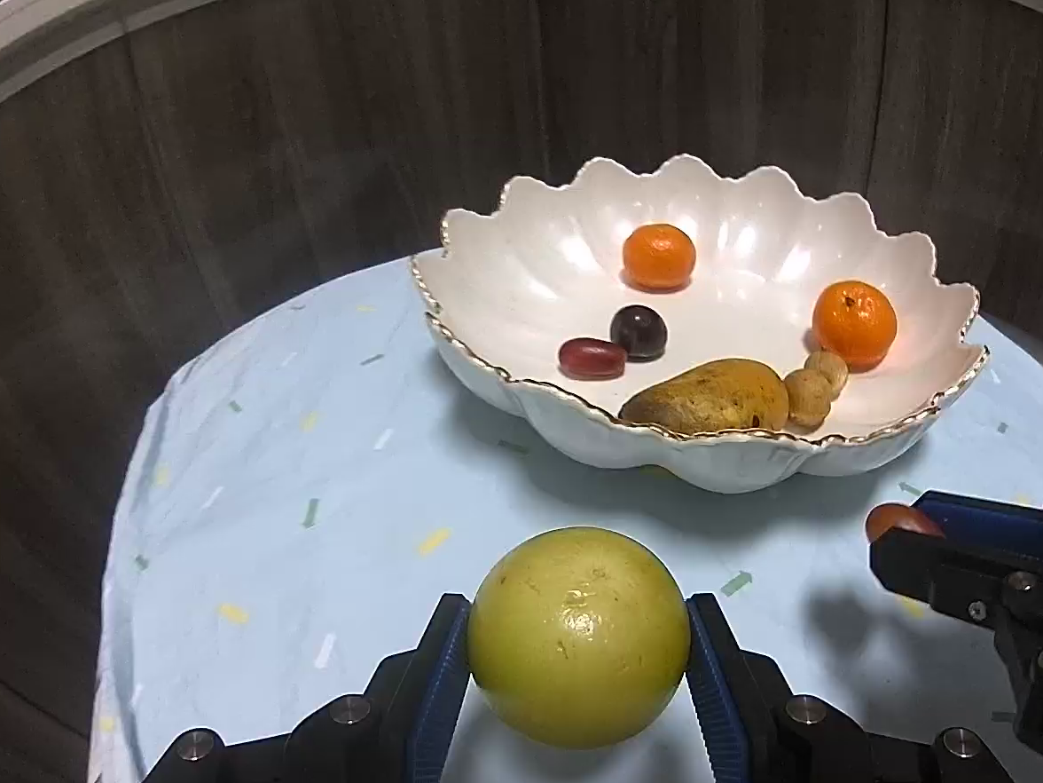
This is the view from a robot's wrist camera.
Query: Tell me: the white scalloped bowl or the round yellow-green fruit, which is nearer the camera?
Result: the round yellow-green fruit
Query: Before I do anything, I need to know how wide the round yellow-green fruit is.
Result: 4.3 cm
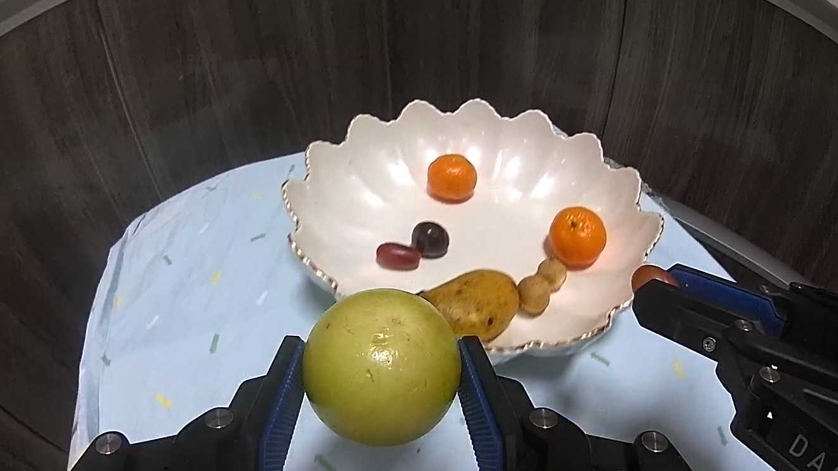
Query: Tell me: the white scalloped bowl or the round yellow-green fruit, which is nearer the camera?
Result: the round yellow-green fruit
